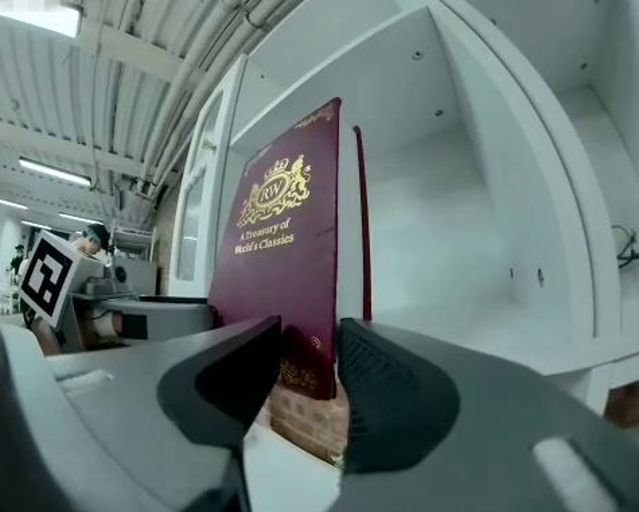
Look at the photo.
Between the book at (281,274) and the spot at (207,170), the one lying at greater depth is the spot at (207,170).
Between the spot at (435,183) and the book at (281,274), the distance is 33cm.
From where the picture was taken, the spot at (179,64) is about 90cm away.
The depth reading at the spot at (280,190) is 13cm.
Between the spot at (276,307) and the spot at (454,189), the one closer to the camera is the spot at (276,307).
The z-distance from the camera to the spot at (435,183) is 32cm.
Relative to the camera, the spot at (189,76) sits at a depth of 81cm.
